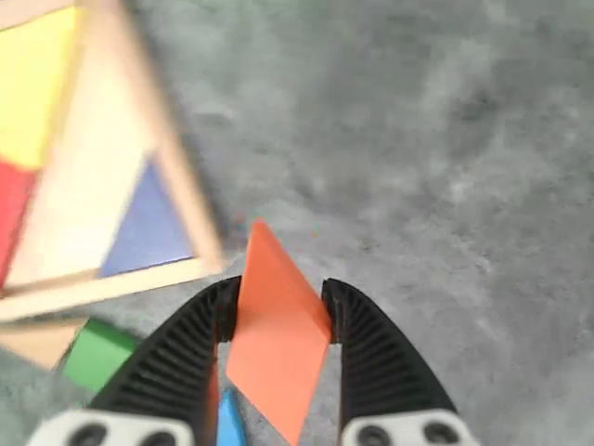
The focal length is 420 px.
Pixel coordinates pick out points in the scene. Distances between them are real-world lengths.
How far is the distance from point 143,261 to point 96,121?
6.3 centimetres

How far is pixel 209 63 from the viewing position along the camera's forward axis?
16.5cm

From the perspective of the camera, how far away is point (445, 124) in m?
0.165

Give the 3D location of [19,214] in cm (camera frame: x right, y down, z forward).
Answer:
(-12.2, -0.2, 18.9)

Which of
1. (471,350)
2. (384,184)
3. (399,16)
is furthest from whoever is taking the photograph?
(471,350)

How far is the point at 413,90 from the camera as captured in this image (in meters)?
0.161

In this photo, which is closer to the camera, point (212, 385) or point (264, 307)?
point (212, 385)

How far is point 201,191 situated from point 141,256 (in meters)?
0.041

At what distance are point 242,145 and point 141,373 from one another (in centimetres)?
11.0

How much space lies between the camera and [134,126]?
6.78 inches

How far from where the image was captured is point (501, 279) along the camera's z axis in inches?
7.37

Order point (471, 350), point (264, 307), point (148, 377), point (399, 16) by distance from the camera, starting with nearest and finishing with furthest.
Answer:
point (148, 377), point (264, 307), point (399, 16), point (471, 350)

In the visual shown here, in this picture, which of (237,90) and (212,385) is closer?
(212,385)

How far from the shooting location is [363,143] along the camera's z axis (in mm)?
171

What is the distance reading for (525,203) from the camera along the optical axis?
173 millimetres

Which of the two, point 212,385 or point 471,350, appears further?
point 471,350

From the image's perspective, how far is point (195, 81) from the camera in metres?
0.168

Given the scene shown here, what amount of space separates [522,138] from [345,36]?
0.258ft

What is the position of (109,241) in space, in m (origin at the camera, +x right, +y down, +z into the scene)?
(-0.085, 0.011, 0.196)

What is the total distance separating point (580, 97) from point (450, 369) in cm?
13.3

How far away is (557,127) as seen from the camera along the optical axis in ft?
0.529

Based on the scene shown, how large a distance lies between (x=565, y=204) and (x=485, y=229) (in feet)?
0.104

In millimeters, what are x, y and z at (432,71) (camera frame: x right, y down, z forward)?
(52, -55, 158)
